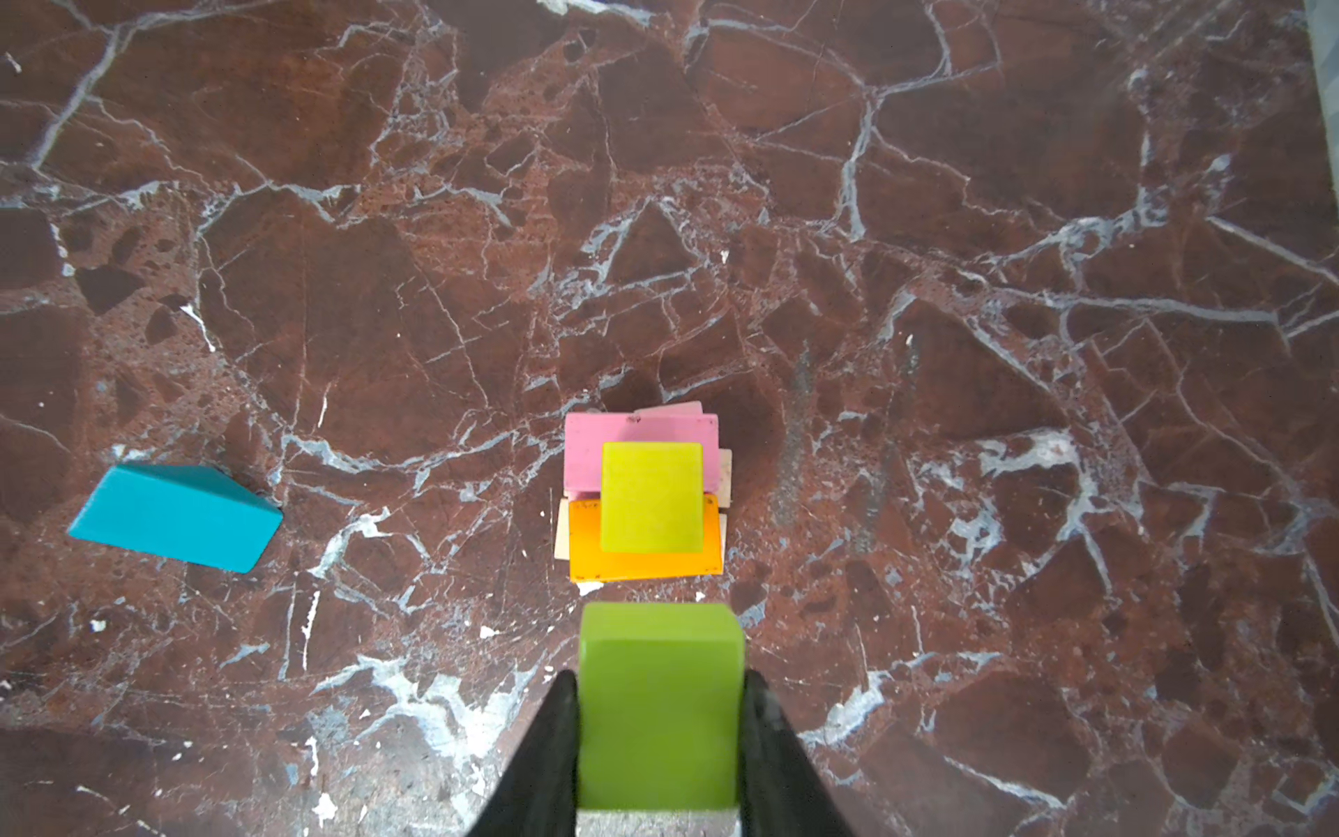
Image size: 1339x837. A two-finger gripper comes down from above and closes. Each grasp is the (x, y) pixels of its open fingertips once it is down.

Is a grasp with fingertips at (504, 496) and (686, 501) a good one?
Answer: No

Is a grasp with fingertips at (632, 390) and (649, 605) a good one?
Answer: Yes

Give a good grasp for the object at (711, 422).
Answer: [[551, 496], [731, 493]]

